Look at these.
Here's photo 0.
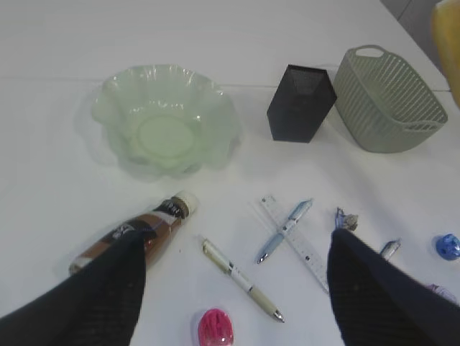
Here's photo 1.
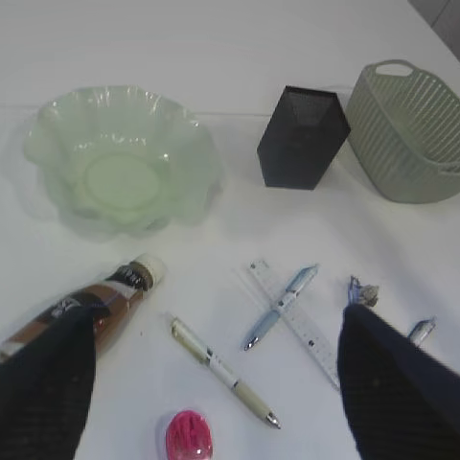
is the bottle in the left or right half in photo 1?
Left.

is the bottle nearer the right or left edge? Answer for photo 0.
Left.

